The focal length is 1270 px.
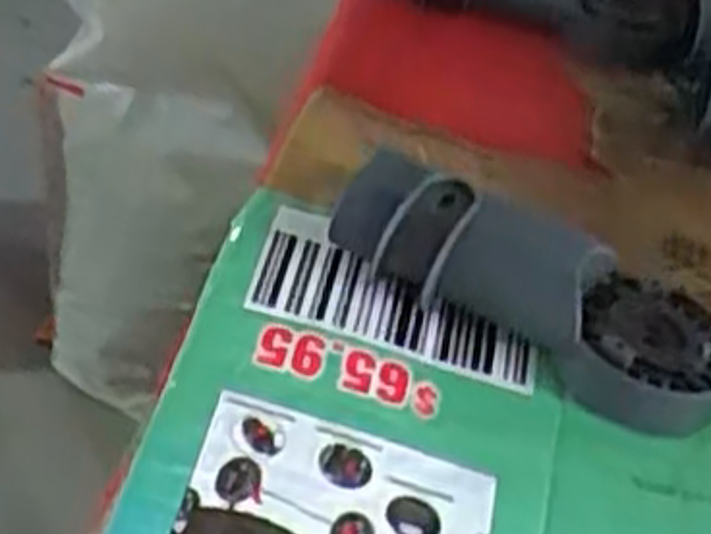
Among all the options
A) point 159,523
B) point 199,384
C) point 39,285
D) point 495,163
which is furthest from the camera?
point 39,285

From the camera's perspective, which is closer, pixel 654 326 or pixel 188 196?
pixel 654 326

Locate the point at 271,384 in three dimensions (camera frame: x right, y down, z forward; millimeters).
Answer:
(-32, 45, 488)

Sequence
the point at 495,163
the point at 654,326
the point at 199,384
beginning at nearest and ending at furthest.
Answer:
the point at 199,384, the point at 654,326, the point at 495,163

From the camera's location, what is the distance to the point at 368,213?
0.543 meters

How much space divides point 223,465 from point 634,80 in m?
0.334

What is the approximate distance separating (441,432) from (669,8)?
0.320 metres

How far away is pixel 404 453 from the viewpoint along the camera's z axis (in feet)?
1.574

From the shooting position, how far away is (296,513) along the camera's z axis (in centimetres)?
44.7

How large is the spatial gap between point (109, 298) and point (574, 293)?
0.875 meters

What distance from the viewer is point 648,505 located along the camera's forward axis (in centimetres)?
48.6

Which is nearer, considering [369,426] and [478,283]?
[369,426]

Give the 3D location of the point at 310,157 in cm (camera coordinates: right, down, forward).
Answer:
(-2.2, -5.2, 61.0)

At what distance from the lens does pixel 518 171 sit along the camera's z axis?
628 millimetres

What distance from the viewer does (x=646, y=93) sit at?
672 mm

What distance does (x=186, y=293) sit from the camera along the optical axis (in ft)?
4.252

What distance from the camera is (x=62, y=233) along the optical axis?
4.414ft

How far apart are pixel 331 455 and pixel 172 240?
33.09 inches

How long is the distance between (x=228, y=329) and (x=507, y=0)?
0.995 ft

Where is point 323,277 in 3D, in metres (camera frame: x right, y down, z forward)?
(-0.014, 0.005, 0.553)

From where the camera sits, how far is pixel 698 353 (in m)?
0.529

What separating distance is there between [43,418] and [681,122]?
89.4 cm

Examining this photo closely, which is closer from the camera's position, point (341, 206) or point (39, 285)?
point (341, 206)
